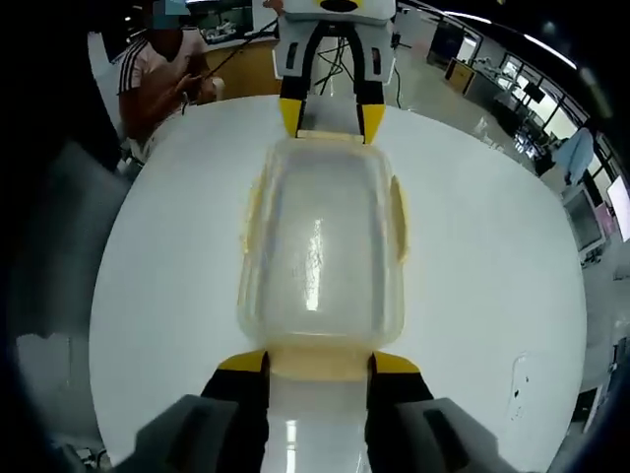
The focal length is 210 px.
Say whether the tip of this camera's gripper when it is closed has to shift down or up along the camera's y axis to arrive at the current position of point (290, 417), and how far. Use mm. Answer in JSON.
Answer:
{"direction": "down", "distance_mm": 85}

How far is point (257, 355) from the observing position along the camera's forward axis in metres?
0.096

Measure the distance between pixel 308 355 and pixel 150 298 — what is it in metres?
0.182

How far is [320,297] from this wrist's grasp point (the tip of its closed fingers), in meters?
0.028

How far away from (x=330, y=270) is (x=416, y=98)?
283.2 centimetres

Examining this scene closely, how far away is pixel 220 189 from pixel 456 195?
12.09 inches

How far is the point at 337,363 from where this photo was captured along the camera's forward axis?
103 millimetres

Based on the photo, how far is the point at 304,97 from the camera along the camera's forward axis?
143 millimetres

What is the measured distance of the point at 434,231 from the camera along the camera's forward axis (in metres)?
0.209

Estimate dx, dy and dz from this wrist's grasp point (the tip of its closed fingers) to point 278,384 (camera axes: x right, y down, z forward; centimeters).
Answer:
(-4.4, 5.6, 1.9)

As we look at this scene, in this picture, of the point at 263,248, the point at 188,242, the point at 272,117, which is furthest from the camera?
the point at 272,117

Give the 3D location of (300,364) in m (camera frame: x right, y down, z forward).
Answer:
(-0.009, 0.063, 0.105)

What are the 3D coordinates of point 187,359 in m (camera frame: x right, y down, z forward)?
(-0.120, 0.099, 0.147)

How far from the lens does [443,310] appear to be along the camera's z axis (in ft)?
0.574

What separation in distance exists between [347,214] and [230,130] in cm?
25.0

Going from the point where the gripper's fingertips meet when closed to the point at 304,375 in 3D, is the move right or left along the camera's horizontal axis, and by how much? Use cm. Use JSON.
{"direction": "left", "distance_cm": 1.8}

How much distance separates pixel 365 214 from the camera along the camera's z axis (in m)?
0.158

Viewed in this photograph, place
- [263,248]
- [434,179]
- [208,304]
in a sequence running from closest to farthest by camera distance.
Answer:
[263,248], [208,304], [434,179]

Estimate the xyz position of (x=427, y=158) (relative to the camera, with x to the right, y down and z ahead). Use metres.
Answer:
(0.167, -0.142, 0.259)

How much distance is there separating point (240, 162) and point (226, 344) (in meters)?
0.211

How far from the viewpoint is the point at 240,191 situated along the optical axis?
0.709 feet

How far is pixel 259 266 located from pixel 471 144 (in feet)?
1.506

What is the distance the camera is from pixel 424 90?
1.998 meters

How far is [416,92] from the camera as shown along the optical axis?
190.9 centimetres

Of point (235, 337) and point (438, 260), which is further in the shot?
point (438, 260)

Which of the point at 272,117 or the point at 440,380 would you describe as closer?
the point at 440,380

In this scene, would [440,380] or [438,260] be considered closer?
[440,380]
